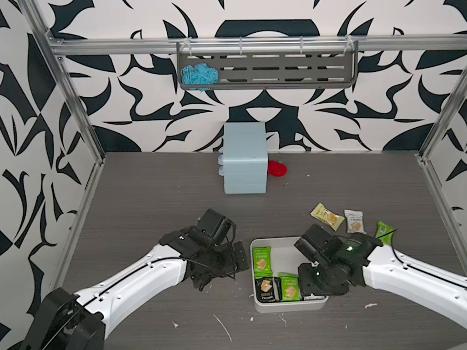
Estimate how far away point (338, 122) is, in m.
1.171
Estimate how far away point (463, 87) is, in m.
1.031
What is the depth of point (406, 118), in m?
1.145
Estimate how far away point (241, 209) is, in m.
1.068
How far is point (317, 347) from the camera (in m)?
0.823
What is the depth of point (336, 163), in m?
1.208
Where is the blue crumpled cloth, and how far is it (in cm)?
(201, 76), 92.5 cm
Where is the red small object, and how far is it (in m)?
(276, 169), 1.175 m
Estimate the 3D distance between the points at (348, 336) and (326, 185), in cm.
47.9
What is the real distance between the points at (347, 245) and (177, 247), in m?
0.298
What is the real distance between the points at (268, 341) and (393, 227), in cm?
49.6
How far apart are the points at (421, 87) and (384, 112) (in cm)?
12.9
